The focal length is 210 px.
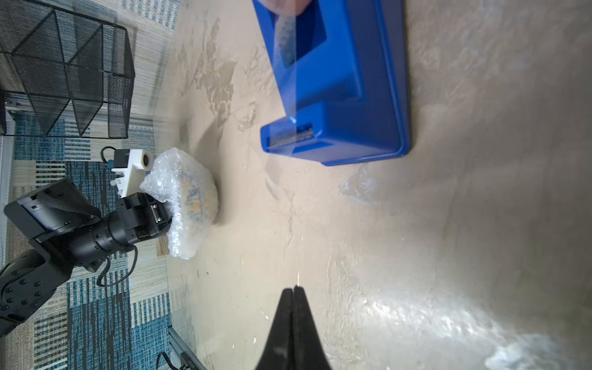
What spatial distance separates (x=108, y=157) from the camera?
2.476ft

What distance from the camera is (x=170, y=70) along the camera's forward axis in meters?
0.54

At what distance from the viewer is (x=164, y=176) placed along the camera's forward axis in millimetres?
263

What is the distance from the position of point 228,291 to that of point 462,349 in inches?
11.49

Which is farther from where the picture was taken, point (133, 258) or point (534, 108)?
point (133, 258)

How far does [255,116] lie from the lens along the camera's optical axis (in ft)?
0.79

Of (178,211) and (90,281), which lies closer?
(178,211)

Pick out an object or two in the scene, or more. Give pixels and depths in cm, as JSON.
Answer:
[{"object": "bowl", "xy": [194, 195], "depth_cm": 28.0}]

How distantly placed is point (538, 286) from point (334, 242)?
0.10 m

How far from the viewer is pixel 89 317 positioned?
0.63 m

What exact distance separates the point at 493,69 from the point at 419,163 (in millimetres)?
47

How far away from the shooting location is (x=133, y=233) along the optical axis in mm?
296

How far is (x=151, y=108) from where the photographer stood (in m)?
0.80

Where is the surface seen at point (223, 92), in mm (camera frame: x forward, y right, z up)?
(301, -99, 122)

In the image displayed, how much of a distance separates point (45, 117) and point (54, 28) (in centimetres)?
23.6

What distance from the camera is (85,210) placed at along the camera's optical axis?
0.967ft

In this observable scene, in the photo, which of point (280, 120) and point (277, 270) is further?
point (277, 270)

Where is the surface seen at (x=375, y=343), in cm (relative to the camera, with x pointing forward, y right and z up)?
(13.9, 5.6, -10.0)
